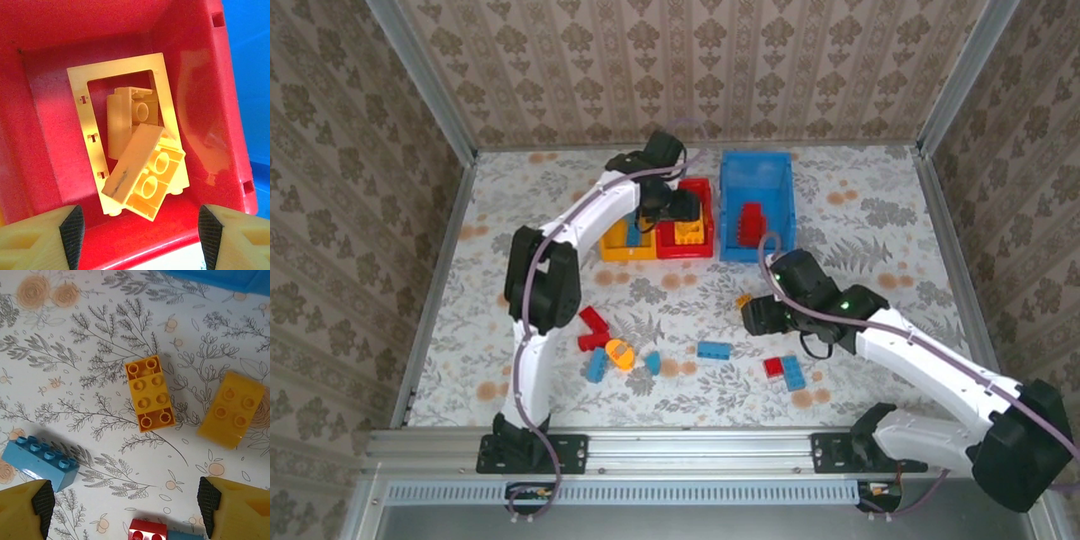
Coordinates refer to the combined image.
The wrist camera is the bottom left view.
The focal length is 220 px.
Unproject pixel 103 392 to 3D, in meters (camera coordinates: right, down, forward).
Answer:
(-0.032, -0.012, 0.218)

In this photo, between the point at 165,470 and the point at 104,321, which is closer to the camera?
the point at 165,470

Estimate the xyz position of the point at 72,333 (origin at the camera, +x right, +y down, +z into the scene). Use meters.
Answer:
(-0.066, -0.075, 0.229)

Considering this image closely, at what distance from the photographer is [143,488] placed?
0.668 ft

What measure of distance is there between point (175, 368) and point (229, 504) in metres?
0.155

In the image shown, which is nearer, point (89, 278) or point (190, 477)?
point (190, 477)

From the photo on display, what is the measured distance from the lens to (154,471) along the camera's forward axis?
8.02 inches

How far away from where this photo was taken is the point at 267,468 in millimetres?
191

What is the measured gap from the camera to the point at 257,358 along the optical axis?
0.201 metres

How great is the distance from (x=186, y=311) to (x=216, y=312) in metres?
0.027

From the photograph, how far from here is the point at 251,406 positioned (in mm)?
179

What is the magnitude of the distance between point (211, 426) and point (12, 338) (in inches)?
8.99

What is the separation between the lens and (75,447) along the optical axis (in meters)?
0.217

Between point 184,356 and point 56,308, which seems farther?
point 56,308

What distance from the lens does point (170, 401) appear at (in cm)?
20.8

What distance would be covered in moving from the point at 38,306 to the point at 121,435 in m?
0.171

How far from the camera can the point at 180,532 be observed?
19.5 centimetres
